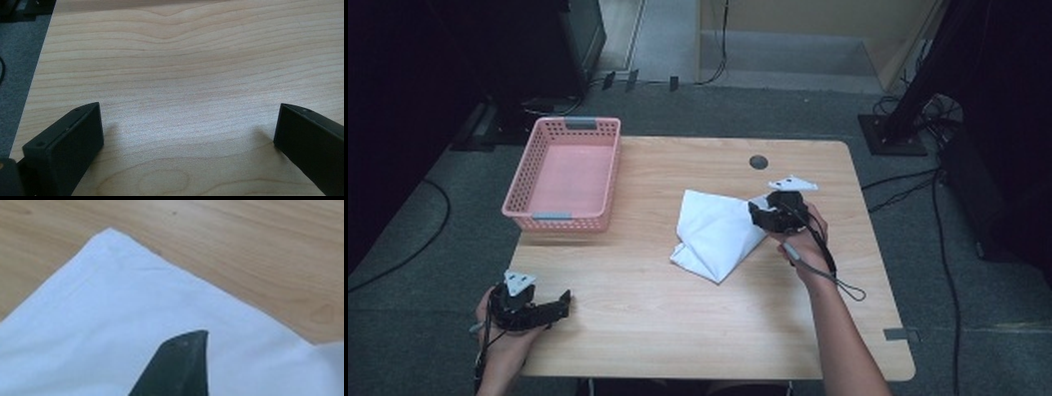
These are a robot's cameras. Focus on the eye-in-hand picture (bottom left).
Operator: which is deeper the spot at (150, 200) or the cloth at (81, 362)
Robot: the spot at (150, 200)
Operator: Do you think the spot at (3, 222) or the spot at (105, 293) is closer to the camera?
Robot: the spot at (105, 293)
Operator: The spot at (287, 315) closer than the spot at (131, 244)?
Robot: yes
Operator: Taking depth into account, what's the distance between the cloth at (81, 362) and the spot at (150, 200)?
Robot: 5 inches
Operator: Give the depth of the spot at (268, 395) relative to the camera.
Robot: 8 inches
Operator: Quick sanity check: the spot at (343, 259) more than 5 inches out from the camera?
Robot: yes
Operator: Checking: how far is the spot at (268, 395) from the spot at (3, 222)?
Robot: 8 inches
